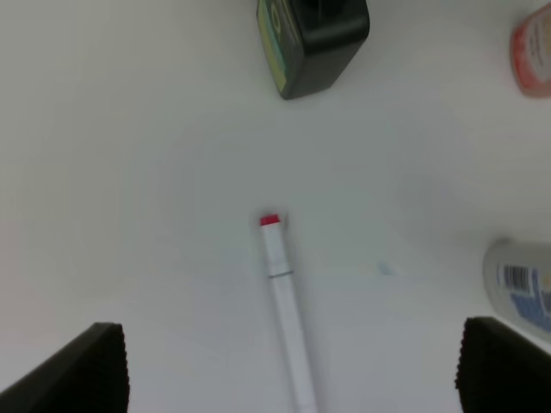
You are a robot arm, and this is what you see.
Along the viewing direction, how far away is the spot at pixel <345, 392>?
34.5 cm
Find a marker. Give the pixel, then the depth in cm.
<284, 301>, 33.8 cm
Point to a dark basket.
I can't answer that: there isn't a dark basket in the photo.
